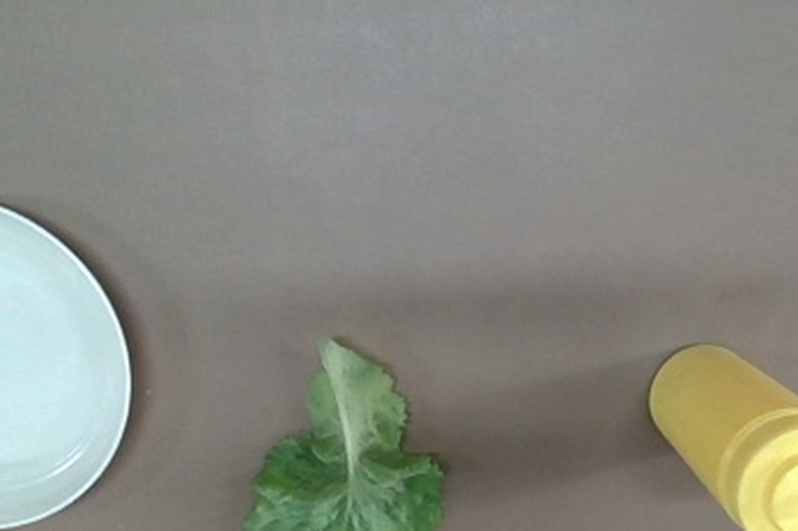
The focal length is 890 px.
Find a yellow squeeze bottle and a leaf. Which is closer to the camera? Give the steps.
Yellow squeeze bottle: pixel (792, 474), depth ≈ 37.5 cm
Leaf: pixel (346, 509), depth ≈ 53.7 cm
Depths: 37.5 < 53.7
Closer to the camera: yellow squeeze bottle
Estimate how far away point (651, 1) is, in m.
0.48
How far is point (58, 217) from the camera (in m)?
0.51
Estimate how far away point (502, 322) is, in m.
0.53
